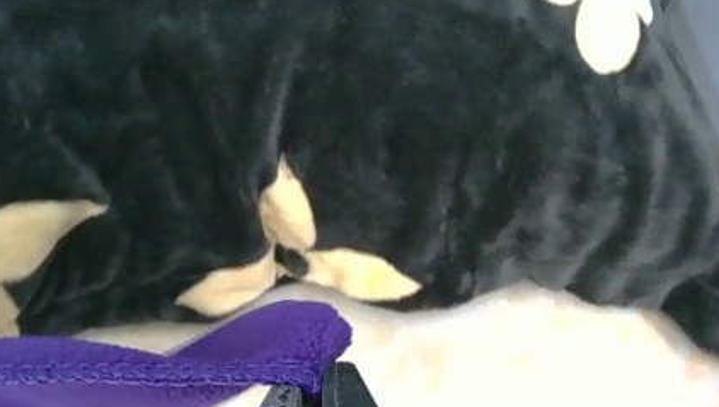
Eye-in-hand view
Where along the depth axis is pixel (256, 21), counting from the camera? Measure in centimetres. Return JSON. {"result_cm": 37.9}
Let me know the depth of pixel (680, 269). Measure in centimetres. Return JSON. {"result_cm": 45.8}
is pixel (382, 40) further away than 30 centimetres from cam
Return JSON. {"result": true}
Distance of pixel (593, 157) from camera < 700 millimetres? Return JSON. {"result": true}
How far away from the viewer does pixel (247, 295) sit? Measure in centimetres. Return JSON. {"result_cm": 45.9}
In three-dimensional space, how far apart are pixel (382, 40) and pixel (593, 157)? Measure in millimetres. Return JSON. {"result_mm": 133}
